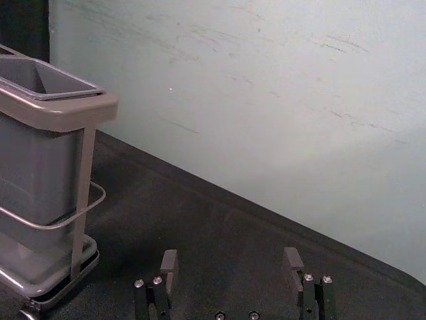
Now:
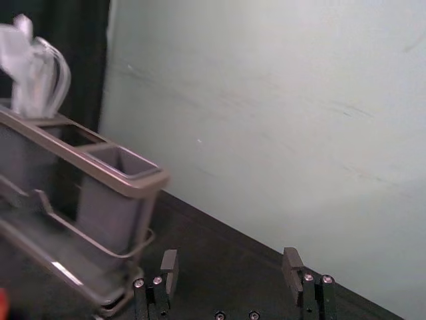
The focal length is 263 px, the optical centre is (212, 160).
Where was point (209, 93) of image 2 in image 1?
[179, 28]
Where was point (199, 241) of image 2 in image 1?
[173, 201]
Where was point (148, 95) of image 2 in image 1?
[105, 34]
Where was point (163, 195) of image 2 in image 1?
[127, 149]
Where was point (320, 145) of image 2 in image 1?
[309, 88]
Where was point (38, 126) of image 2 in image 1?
out of view
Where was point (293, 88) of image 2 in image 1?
[280, 19]
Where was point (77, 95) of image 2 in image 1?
[14, 33]
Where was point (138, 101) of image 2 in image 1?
[94, 42]
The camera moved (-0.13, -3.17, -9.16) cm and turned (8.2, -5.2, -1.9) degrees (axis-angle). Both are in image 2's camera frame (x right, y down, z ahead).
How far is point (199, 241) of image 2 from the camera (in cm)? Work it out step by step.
In image 1: (173, 201)
Lens distortion: small
Corrected for the turn = (173, 201) rotated by (-8.2, 5.2, 1.9) degrees = (194, 239)
Disparity in x = 194 - 199 = -5 px, too small to triangulate
Depth by eye ≈ 45.1 cm
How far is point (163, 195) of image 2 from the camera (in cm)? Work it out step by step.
In image 1: (127, 149)
Lens distortion: small
Corrected for the turn = (127, 149) rotated by (-8.2, 5.2, 1.9) degrees = (152, 184)
Disparity in x = 152 - 163 = -11 px
Pixels from centre = 152 - 212 = -60 px
Depth = (focal length * move right - pixels from centre * move ahead) / disparity = (263 * (-0.13) - (-60) * (-9.16)) / (-11) = (-34.19 - 549.6) / (-11) = -583.79 / (-11) = 53.1 cm
